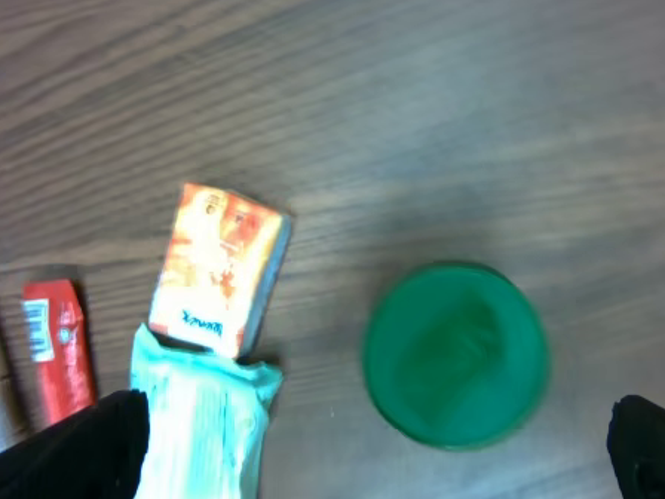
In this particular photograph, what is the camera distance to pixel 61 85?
27.4cm

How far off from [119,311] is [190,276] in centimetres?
6.2

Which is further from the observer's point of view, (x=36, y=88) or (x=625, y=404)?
(x=36, y=88)

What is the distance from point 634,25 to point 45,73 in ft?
1.016

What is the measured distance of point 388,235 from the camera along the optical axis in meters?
0.248

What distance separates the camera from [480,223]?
0.787ft

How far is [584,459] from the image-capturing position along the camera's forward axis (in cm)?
23.8

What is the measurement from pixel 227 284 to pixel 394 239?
8.5cm

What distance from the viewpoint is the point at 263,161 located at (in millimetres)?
257

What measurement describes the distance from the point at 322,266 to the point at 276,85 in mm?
97

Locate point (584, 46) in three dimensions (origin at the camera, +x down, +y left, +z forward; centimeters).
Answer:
(-10.1, -12.6, 22.6)

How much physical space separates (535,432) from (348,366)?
0.339 ft

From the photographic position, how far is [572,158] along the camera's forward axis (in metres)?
0.230

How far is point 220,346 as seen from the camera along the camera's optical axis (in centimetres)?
23.9

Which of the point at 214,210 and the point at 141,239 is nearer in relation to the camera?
the point at 214,210

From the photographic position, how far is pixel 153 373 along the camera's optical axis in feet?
0.820

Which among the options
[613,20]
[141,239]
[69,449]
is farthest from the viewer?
[141,239]

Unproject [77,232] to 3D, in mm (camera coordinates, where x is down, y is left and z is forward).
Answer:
(-10, 138, 277)

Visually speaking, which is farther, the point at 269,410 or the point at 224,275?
the point at 269,410

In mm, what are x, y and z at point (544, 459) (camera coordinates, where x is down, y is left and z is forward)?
(110, -110, 241)

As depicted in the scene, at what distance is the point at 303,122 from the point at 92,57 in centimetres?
12.1

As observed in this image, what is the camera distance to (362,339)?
0.254 metres

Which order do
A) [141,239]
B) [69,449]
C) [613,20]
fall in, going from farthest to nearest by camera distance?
[141,239] → [613,20] → [69,449]
